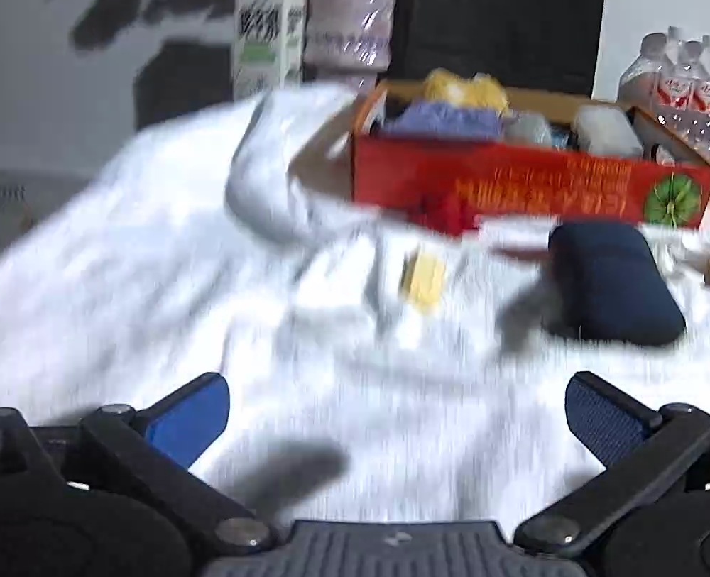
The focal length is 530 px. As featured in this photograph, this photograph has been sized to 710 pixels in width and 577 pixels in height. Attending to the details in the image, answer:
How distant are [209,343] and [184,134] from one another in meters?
0.27

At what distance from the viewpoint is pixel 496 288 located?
314mm

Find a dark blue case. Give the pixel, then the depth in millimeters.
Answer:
[613, 293], 263 millimeters

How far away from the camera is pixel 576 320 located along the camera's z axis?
0.26 metres

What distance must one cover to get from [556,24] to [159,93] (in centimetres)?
65.9

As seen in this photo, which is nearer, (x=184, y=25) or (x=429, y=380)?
(x=429, y=380)

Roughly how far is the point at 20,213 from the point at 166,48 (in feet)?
1.82

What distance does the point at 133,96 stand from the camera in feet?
2.81

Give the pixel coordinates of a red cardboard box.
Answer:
(527, 190)

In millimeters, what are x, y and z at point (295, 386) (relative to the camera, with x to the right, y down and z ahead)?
(-28, 46, 245)

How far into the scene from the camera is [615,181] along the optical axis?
0.39m

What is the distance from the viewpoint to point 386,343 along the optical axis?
281 mm

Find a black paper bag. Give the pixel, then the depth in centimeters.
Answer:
[506,6], 58.2 centimeters

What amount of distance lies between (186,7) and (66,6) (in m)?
0.28

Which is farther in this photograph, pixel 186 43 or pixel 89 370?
pixel 186 43

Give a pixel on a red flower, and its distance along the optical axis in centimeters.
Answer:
[439, 208], 38.5 centimeters

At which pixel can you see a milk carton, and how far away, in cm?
[270,34], 59.9 cm

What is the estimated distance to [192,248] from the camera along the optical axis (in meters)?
0.36

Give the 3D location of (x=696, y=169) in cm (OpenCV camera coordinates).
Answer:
(28.9, -9.7, 37.4)

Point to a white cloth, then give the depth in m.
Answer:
(192, 311), 0.274 m

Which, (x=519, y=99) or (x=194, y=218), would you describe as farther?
(x=519, y=99)

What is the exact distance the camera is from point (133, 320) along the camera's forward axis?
0.912 ft

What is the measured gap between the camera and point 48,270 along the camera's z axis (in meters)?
0.31
